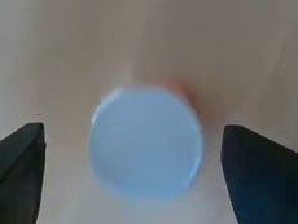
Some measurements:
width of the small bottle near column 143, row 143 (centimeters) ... 2.5
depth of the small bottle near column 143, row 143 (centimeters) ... 9.3
